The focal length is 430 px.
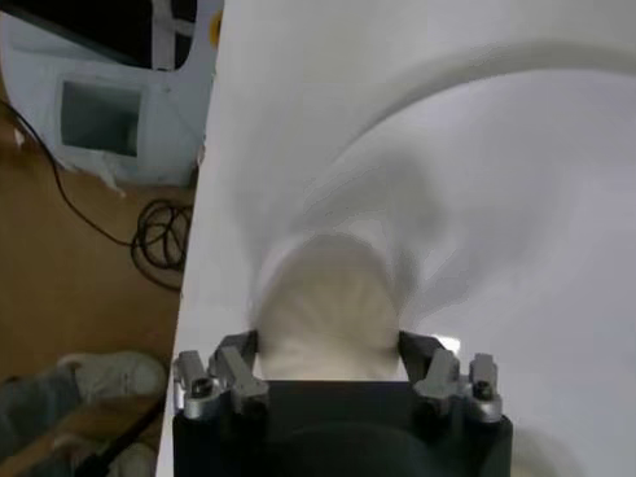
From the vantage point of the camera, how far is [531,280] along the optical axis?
0.24 m

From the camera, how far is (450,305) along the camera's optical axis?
0.804ft

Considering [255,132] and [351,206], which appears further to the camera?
[255,132]

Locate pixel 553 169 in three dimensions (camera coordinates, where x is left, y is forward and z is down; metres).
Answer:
(-0.126, 0.228, -0.037)

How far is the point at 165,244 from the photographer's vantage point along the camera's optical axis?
3.341 feet

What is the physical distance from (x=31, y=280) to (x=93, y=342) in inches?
9.06

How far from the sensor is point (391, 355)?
8.84 inches

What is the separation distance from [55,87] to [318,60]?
77.0 centimetres

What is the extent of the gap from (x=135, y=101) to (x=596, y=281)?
796 millimetres

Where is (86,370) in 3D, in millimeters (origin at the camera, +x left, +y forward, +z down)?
(554, 990, 313)

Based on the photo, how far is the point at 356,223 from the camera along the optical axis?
0.24m

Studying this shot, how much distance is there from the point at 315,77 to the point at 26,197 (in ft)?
3.58

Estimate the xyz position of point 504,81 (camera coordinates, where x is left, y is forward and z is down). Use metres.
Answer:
(-0.094, 0.215, -0.079)

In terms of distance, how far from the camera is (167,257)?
1020 mm

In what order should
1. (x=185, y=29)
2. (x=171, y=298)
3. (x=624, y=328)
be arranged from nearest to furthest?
(x=624, y=328) < (x=185, y=29) < (x=171, y=298)

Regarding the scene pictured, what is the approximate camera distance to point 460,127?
0.737 feet

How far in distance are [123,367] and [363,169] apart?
3.195ft

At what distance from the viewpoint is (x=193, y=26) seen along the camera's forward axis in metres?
0.77

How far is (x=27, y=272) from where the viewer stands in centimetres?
106.5

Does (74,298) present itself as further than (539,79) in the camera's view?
Yes

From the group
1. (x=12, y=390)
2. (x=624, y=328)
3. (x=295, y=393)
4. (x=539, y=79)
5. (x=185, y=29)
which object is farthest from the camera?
(x=12, y=390)

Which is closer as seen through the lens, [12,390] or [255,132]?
[255,132]

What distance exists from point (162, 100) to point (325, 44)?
0.62 m
